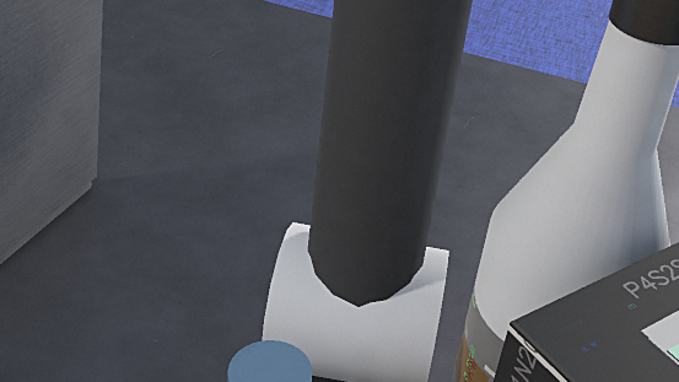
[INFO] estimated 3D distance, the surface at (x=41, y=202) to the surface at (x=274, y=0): 1756 millimetres
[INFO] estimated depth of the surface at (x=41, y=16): 510 millimetres
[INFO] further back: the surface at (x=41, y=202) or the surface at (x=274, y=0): the surface at (x=274, y=0)
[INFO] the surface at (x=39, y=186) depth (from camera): 586 millimetres
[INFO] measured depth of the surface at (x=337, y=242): 378 millimetres
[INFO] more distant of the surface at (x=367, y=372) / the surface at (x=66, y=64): the surface at (x=66, y=64)
